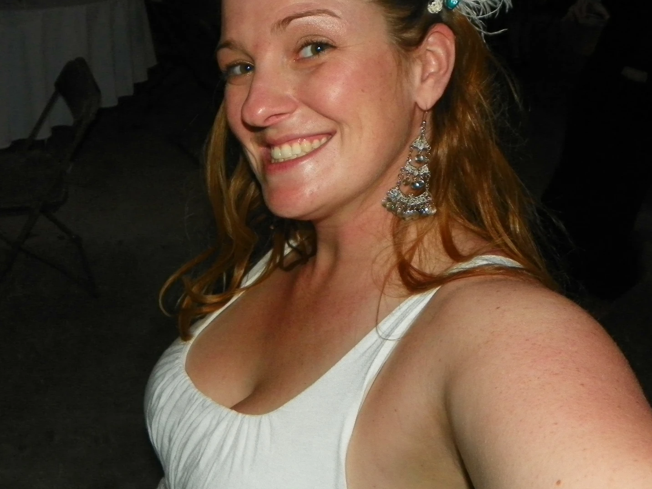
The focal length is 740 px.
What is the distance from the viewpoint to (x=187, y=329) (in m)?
1.41

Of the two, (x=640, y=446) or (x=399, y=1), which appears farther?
(x=399, y=1)

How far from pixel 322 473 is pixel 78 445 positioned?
2.03 meters

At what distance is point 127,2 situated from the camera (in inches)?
188

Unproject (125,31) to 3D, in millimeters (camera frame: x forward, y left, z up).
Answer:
(4819, 1343, 1432)

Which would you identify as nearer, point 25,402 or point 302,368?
point 302,368

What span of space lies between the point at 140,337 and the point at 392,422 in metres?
2.54

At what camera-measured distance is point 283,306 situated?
52.2 inches

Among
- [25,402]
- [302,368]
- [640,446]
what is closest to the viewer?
[640,446]

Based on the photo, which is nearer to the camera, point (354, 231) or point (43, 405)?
point (354, 231)

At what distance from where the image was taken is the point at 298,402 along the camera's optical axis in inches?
39.6

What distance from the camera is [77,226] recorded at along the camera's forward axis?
405 cm

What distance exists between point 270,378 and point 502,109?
2.34 ft

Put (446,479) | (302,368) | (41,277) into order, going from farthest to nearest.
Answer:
1. (41,277)
2. (302,368)
3. (446,479)

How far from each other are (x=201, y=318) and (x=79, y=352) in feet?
6.25

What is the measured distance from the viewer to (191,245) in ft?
13.3

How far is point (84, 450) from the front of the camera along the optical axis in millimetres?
2692

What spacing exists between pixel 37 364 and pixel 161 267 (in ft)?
3.02

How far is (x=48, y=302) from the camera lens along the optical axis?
3.42 meters

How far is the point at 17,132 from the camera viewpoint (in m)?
4.50

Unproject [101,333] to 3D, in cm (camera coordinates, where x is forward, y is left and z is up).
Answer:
(326, 101, -40)

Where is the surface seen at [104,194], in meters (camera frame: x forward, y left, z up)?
(4.42, 1.35, 0.31)

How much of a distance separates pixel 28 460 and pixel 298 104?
208 cm
